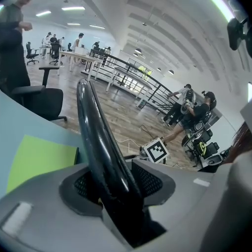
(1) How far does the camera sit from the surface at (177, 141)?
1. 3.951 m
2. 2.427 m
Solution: 2
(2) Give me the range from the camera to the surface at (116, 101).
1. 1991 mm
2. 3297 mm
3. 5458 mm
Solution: 1
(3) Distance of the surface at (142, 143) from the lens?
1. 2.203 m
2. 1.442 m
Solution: 2
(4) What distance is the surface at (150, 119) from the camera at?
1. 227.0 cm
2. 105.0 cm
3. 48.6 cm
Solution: 1
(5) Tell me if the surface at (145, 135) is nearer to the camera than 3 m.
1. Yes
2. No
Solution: 1
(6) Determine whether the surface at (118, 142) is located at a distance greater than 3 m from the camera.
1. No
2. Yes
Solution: 1
